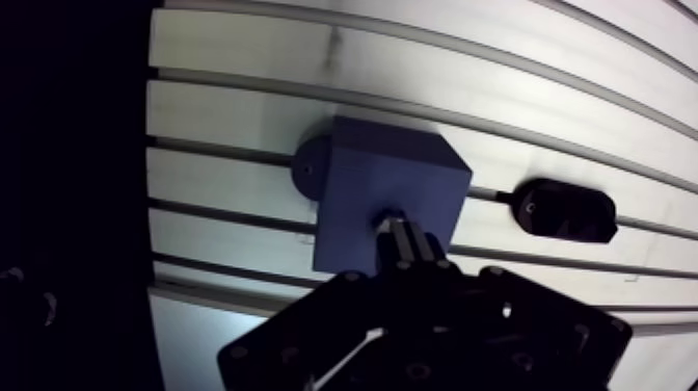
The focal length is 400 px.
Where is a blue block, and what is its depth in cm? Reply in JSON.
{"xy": [398, 170], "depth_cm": 19.9}
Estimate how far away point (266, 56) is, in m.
0.241
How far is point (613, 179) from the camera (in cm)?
27.5
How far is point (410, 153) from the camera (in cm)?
20.8
